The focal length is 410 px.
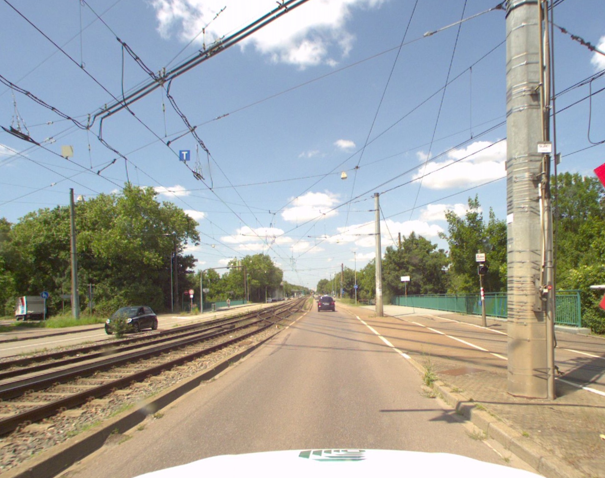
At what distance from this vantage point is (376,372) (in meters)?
7.66

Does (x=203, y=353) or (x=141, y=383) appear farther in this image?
(x=203, y=353)

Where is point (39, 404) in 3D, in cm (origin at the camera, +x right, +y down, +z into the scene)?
(-397, 248, 619)

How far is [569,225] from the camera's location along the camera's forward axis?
42.0 metres

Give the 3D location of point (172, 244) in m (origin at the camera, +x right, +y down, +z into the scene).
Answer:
(-19.95, 1.02, 65.42)

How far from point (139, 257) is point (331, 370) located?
5245 centimetres

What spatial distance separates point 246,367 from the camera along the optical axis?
8.70 meters

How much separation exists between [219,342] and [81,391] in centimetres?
858

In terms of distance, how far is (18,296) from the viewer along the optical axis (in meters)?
63.2

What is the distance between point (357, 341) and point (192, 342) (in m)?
6.21

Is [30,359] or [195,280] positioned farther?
[195,280]

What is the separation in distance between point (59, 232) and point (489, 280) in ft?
190

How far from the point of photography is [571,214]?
152ft

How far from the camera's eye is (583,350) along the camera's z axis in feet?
32.5

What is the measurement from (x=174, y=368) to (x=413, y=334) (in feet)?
29.8

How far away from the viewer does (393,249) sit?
56386mm

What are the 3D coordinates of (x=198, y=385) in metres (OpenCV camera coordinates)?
(-1.82, 2.54, 7.05)

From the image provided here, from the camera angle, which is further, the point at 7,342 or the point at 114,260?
the point at 114,260

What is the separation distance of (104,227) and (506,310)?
60515 mm

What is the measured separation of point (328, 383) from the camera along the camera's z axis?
6799 millimetres

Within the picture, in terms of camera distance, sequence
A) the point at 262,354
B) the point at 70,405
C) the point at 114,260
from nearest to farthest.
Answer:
1. the point at 70,405
2. the point at 262,354
3. the point at 114,260

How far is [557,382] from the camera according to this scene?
642cm

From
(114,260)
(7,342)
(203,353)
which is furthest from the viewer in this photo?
(114,260)
